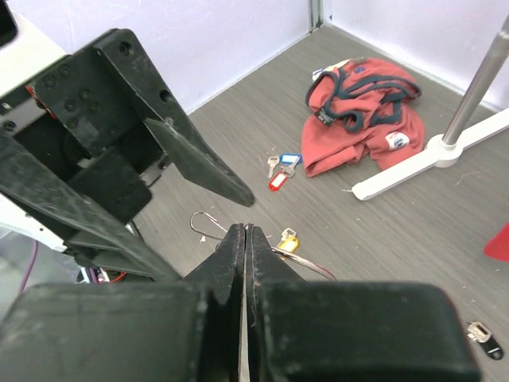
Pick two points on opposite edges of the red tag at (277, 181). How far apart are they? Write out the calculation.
Actual size ≈ 4.3 cm
Endpoints: (271, 189), (284, 173)
Size in the image = √((284 - 271)² + (189 - 173)²) = 21 px
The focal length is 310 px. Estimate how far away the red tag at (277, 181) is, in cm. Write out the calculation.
Distance = focal length × actual size / size in the image = 310 × 4.3 / 21 = 63.5 cm
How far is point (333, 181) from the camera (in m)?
0.607
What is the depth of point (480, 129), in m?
0.570
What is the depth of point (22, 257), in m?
0.679
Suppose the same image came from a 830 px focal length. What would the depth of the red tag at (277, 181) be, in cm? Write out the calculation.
Distance = focal length × actual size / size in the image = 830 × 4.3 / 21 = 170.0 cm
